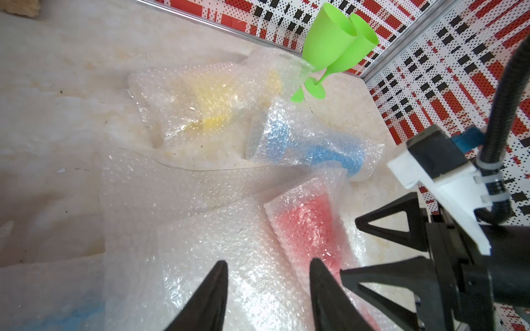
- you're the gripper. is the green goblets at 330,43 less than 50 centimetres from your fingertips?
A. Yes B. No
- A. Yes
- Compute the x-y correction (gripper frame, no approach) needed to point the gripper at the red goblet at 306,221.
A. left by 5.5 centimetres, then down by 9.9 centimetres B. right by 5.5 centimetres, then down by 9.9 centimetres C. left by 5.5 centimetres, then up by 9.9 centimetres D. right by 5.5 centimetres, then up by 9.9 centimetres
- B. right by 5.5 centimetres, then down by 9.9 centimetres
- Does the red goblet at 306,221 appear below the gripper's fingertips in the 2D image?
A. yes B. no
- B. no
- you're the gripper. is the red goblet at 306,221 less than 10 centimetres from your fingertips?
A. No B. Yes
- A. No
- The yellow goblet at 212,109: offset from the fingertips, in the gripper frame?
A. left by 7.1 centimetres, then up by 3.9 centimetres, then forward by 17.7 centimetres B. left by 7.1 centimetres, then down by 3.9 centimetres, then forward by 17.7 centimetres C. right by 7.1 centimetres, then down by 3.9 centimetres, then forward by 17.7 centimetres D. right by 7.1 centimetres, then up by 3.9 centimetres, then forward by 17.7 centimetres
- A. left by 7.1 centimetres, then up by 3.9 centimetres, then forward by 17.7 centimetres
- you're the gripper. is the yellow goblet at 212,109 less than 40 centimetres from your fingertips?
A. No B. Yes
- B. Yes
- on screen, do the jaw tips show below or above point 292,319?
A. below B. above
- B. above
